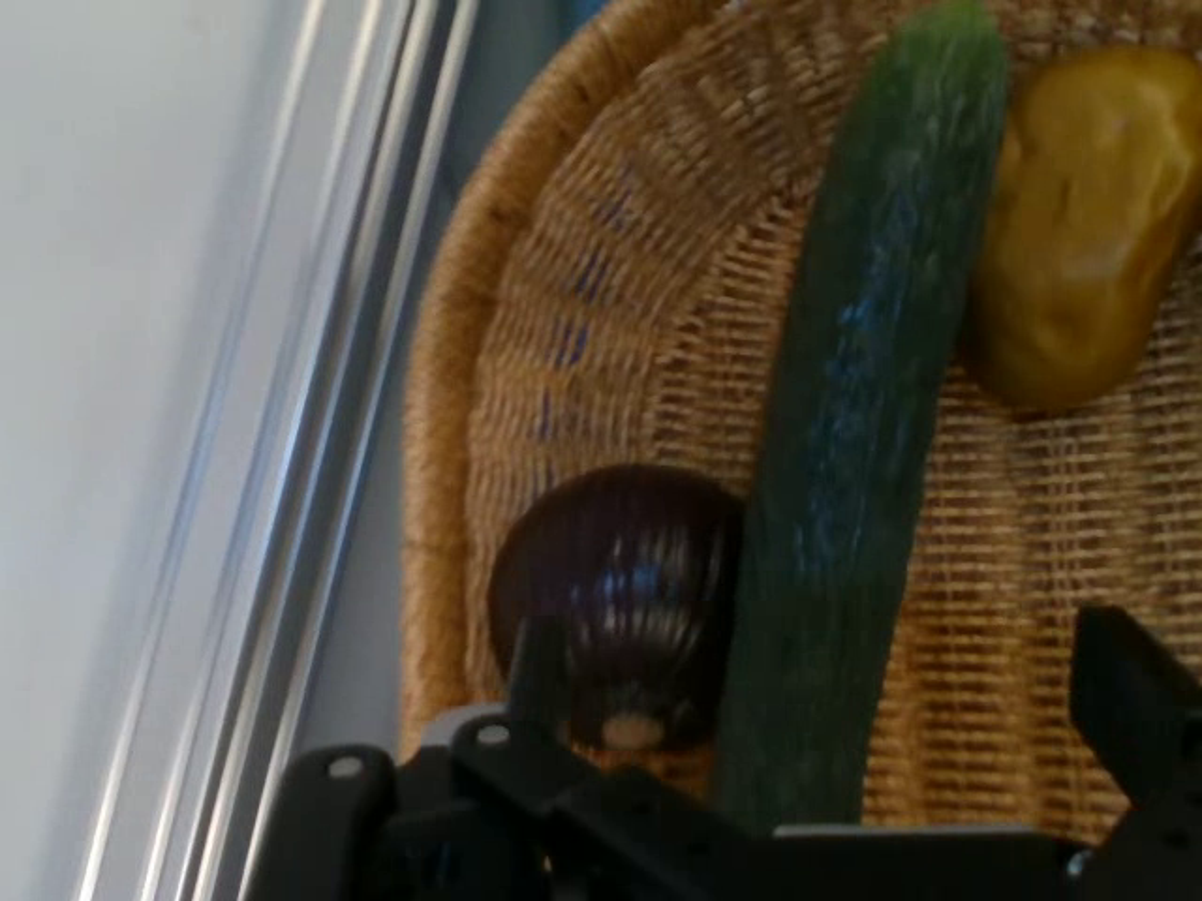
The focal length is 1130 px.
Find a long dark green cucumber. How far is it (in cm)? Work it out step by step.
Position in the image: (855, 432)
Endpoints: (770, 394), (931, 428)
Apparent span = √((931 − 770)² + (428 − 394)²) = 165 px
Actual span ≈ 3.8 cm
Depth = focal length × actual span / apparent span = 1130 × 3.8 / 165 = 26.0 cm
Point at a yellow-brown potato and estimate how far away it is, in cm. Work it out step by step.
Position in the image: (1090, 228)
Endpoints: (1052, 413), (1131, 48)
Apparent span = √((1131 − 1052)² + (413 − 48)²) = 373 px
Actual span ≈ 9.1 cm
Depth = focal length × actual span / apparent span = 1130 × 9.1 / 373 = 27.6 cm
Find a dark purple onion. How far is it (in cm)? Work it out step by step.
Position in the image: (622, 590)
Endpoints: (594, 749), (627, 465)
Apparent span = √((627 − 594)² + (749 − 465)²) = 286 px
Actual span ≈ 7.3 cm
Depth = focal length × actual span / apparent span = 1130 × 7.3 / 286 = 28.8 cm
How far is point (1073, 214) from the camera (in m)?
0.275
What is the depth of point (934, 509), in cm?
32.3
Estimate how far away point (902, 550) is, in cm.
26.5
